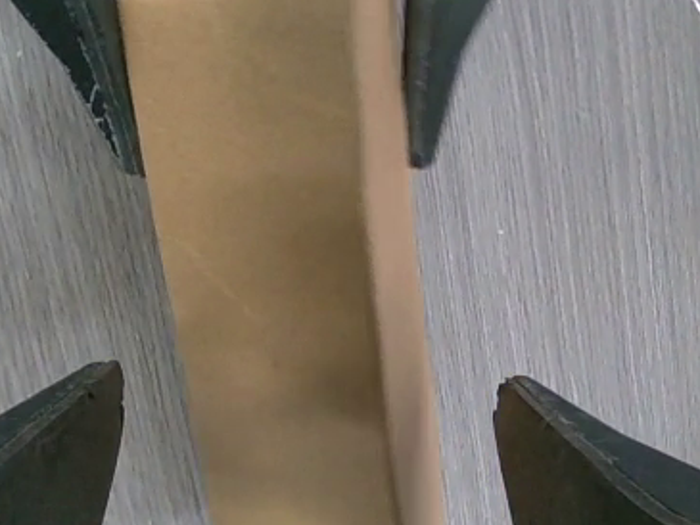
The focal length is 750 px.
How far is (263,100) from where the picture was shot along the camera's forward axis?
130 millimetres

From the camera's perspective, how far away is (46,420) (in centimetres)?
10.8

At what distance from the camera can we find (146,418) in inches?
9.74

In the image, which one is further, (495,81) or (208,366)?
(495,81)

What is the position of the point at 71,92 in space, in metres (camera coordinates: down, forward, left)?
(-0.052, 0.230, 0.086)

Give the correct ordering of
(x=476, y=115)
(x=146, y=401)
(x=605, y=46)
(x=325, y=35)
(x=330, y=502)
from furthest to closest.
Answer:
(x=605, y=46) → (x=476, y=115) → (x=146, y=401) → (x=330, y=502) → (x=325, y=35)

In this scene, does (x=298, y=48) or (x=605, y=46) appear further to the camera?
(x=605, y=46)

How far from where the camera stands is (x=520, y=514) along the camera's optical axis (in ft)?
0.427

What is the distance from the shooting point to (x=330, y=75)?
5.04 inches

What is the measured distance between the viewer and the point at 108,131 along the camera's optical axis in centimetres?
14.9

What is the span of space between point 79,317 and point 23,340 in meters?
0.018

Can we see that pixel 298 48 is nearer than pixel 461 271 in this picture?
Yes

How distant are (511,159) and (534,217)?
26mm

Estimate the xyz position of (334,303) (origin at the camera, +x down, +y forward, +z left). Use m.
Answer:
(0.008, 0.136, 0.003)

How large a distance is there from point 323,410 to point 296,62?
6.4 cm

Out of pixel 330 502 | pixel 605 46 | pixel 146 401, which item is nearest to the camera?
pixel 330 502

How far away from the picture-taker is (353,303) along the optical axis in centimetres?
13.5

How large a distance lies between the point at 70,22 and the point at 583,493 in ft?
0.363

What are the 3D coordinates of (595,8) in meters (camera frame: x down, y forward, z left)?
(-0.105, 0.319, -0.102)

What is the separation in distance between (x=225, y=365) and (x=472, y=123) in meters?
0.183

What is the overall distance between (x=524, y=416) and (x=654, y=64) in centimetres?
25.9

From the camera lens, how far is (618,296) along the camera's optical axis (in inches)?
13.31

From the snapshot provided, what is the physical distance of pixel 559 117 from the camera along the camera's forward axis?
0.316 meters
